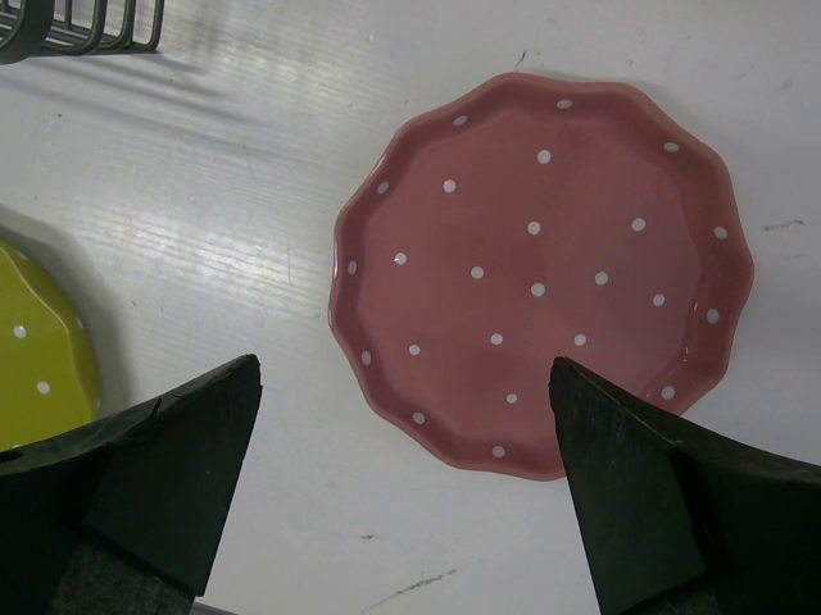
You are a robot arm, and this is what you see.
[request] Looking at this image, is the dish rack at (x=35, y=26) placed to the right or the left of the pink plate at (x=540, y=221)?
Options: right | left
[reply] left
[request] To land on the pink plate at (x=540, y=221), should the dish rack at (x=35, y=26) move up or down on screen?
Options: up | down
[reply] down
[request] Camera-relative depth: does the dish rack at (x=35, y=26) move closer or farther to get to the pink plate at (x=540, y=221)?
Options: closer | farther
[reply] farther
